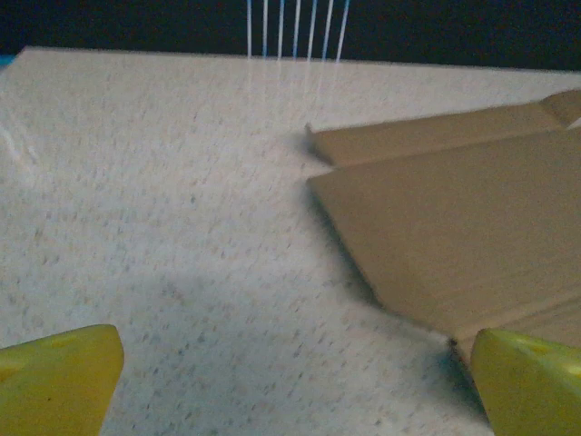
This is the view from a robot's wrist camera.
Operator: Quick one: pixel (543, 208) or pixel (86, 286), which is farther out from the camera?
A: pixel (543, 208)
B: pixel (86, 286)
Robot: A: pixel (543, 208)
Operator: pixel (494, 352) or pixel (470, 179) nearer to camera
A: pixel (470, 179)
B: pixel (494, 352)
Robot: B: pixel (494, 352)
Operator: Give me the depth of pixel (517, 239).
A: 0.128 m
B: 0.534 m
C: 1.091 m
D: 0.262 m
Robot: D: 0.262 m
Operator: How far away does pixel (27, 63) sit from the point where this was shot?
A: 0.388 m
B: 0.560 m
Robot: A: 0.388 m
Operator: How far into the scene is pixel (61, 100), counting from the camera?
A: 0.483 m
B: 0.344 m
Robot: B: 0.344 m
